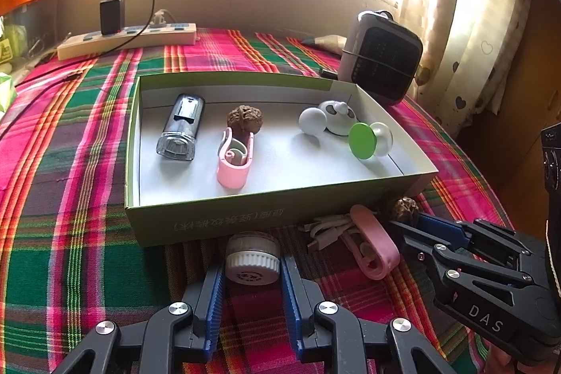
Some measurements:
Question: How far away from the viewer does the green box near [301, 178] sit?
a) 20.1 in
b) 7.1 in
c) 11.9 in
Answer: b) 7.1 in

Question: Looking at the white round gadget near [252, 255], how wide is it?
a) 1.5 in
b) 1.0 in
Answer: b) 1.0 in

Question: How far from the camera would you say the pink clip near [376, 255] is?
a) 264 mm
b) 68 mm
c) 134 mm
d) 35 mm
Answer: c) 134 mm

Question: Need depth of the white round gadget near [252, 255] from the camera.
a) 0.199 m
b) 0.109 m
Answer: b) 0.109 m

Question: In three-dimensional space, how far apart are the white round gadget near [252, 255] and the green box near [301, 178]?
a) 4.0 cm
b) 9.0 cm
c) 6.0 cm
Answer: b) 9.0 cm

